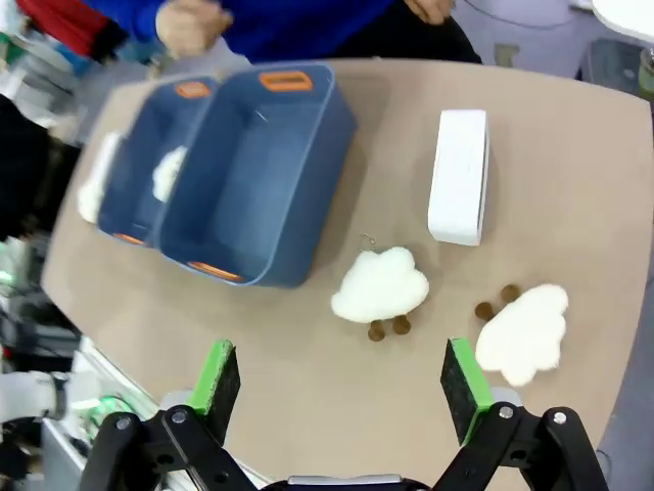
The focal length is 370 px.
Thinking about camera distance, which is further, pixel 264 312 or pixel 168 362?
pixel 168 362

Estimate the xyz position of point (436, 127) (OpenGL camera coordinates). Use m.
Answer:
(0.134, 0.155, -0.426)

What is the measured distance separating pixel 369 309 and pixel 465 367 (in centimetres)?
26.2

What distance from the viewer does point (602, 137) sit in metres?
0.330

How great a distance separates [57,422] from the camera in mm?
860

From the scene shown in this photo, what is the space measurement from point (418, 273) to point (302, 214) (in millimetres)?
139

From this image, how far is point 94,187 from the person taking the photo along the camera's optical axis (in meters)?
0.640

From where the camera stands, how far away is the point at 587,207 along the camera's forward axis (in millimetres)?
328

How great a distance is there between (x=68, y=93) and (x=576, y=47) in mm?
4972

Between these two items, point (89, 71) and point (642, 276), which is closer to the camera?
point (642, 276)

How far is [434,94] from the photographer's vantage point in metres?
0.436

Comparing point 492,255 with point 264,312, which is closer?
point 492,255

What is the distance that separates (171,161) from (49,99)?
4453 millimetres

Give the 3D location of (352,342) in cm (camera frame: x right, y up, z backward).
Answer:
(2.7, -10.2, -41.2)

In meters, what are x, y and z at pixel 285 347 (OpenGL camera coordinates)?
(-0.053, -0.117, -0.446)

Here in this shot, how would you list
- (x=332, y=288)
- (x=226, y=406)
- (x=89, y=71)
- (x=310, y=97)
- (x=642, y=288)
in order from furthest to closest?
(x=89, y=71)
(x=310, y=97)
(x=332, y=288)
(x=642, y=288)
(x=226, y=406)

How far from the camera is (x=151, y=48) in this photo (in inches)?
91.04

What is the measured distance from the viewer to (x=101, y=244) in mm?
686

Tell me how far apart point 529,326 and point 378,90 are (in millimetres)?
358

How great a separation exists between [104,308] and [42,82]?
14.372ft

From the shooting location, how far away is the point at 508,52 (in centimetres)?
123.6

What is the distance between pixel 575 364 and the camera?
11.93 inches

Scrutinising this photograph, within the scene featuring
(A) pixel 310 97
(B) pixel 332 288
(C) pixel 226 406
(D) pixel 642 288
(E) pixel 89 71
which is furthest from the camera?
(E) pixel 89 71
